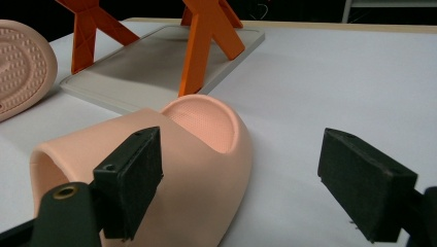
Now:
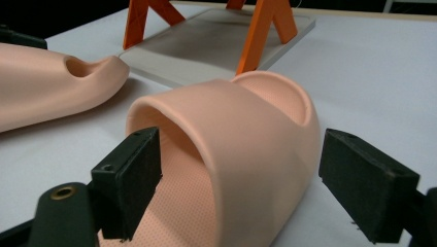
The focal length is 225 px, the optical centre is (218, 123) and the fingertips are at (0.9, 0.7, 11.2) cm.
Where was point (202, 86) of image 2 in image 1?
[114, 123]
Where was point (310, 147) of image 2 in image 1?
[236, 175]
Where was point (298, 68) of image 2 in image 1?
[247, 83]
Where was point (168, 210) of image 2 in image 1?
out of view
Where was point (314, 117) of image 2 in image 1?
[244, 141]
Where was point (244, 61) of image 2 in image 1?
[185, 83]
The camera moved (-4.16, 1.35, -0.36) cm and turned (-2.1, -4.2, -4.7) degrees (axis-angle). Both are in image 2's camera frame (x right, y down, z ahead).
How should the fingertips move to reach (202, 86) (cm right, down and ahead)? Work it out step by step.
In image 1: (114, 123)
Lens distortion: small
Corrected for the turn = (114, 123) rotated by (2.1, 4.2, 4.7) degrees = (134, 107)
Disparity in x = 134 - 202 = -68 px
Pixels from centre = 134 - 218 = -84 px
Depth = (focal length · move right - pixels from centre · move ahead) / disparity = (225 · (-4.16) - (-84) · (-0.36)) / (-68) = (-936 - 30.24) / (-68) = -966.24 / (-68) = 14.2 cm
Right of the camera = (x - centre x) · depth / focal length = (202 - 218) · 14.2 / 225 = -1.0 cm
Down from the camera = (y - centre y) · depth / focal length = (86 - 123) · 14.2 / 225 = -2.3 cm
Offset = (right, down, depth) - fingertips = (-1.0, -2.3, 14.2) - (0.9, 0.7, 11.2) = (-1.9, -3.0, 3.0) cm
Would closing now pinch that exact spot? no
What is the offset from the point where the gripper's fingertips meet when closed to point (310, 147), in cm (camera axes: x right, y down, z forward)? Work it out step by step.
In image 1: (236, 175)
Lens distortion: small
Corrected for the turn = (236, 175) rotated by (2.1, 4.2, 4.7) degrees = (248, 169)
Disparity in x = 248 - 310 = -62 px
Pixels from centre = 248 - 218 = 30 px
Depth = (focal length · move right - pixels from centre · move ahead) / disparity = (225 · (-4.16) - 30 · (-0.36)) / (-62) = (-936 - (-10.8)) / (-62) = -925.2 / (-62) = 14.9 cm
Right of the camera = (x - centre x) · depth / focal length = (310 - 218) · 14.9 / 225 = 6.1 cm
Down from the camera = (y - centre y) · depth / focal length = (147 - 123) · 14.9 / 225 = 1.6 cm
Offset = (right, down, depth) - fingertips = (6.1, 1.6, 14.9) - (0.9, 0.7, 11.2) = (5.2, 0.9, 3.7) cm
Would closing now pinch that exact spot? no
